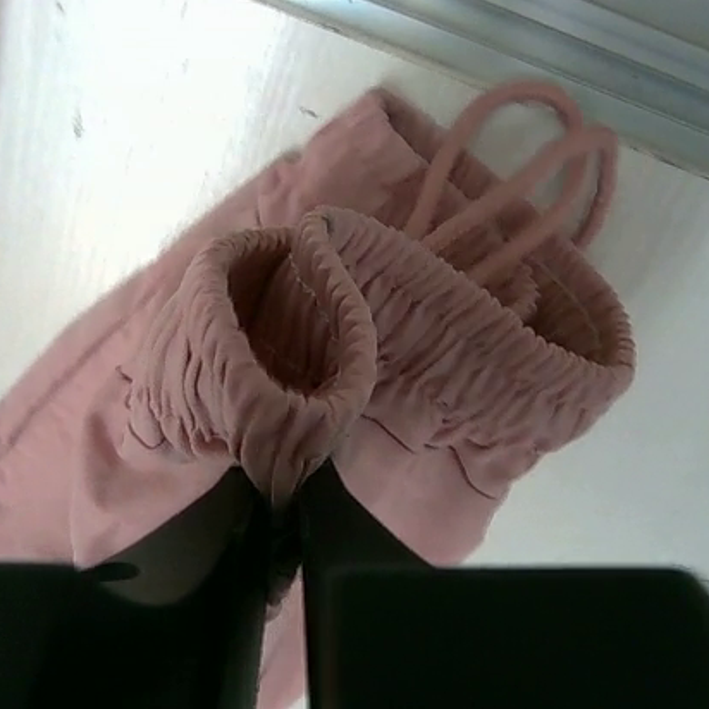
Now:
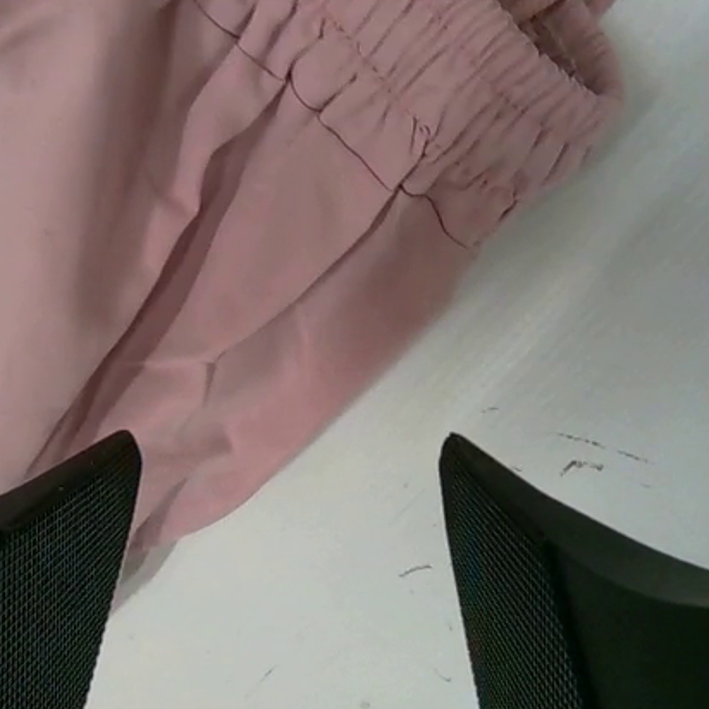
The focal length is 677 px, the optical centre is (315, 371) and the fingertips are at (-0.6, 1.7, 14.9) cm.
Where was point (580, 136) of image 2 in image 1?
[594, 404]
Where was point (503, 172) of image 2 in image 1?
[525, 439]
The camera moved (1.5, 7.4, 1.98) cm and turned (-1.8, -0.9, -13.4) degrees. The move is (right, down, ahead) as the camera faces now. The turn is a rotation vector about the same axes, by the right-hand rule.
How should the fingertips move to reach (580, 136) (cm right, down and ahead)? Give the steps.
Same point in image 1: (594, 404)
Lens distortion: small
With the camera's turn undone = (594, 404) rotated by (1.8, 0.9, 13.4) degrees = (593, 448)
Shift in y = 448 - 136 = 312 px
Pixels from centre = 448 - 371 = 77 px
Depth = (focal length * move down - pixels from centre * move ahead) / shift = (677 * 7.4 - 77 * 1.98) / 312 = (5009.8 - 152.46) / 312 = 4857.34 / 312 = 15.6 cm
Right of the camera = (x - centre x) * depth / focal length = (580 - 315) * 15.6 / 677 = 6.1 cm
Down from the camera = (y - centre y) * depth / focal length = (136 - 371) * 15.6 / 677 = -5.4 cm
From the fingertips = (right, down, depth) - fingertips = (6.1, -5.4, 15.6) - (-0.6, 1.7, 14.9) = (6.7, -7.1, 0.7) cm
Is that point where the fingertips would close? no
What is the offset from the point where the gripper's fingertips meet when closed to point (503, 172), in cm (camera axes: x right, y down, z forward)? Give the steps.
Same point in image 1: (525, 439)
Lens distortion: small
With the camera's turn undone = (525, 439) rotated by (1.8, 0.9, 13.4) degrees = (517, 466)
Shift in y = 466 - 172 = 294 px
Pixels from centre = 466 - 371 = 95 px
Depth = (focal length * move down - pixels from centre * move ahead) / shift = (677 * 7.4 - 95 * 1.98) / 294 = (5009.8 - 188.1) / 294 = 4821.7 / 294 = 16.4 cm
Right of the camera = (x - centre x) * depth / focal length = (503 - 315) * 16.4 / 677 = 4.6 cm
Down from the camera = (y - centre y) * depth / focal length = (172 - 371) * 16.4 / 677 = -4.8 cm
From the fingertips = (right, down, depth) - fingertips = (4.6, -4.8, 16.4) - (-0.6, 1.7, 14.9) = (5.2, -6.5, 1.5) cm
Is that point where the fingertips would close? no
